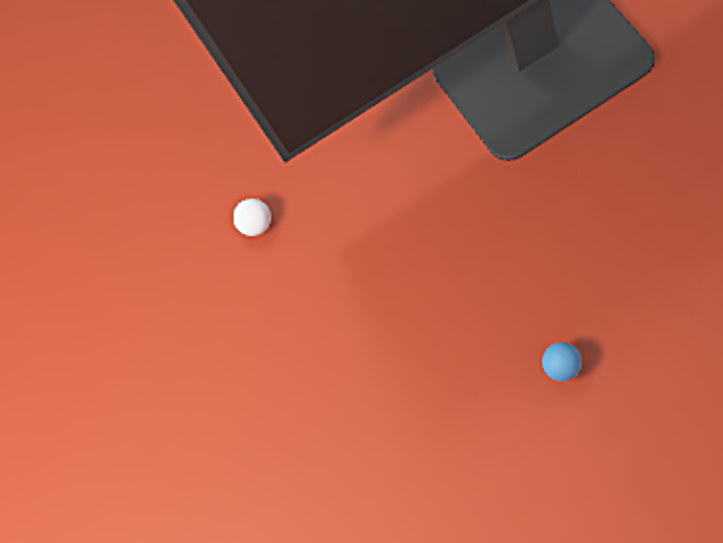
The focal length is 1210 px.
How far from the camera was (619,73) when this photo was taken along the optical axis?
1.338m

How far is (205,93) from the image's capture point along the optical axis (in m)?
1.491

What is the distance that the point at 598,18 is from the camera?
1.375 m

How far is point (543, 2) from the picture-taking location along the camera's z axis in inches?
50.97

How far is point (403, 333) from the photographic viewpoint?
1293mm

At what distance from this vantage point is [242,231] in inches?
53.91
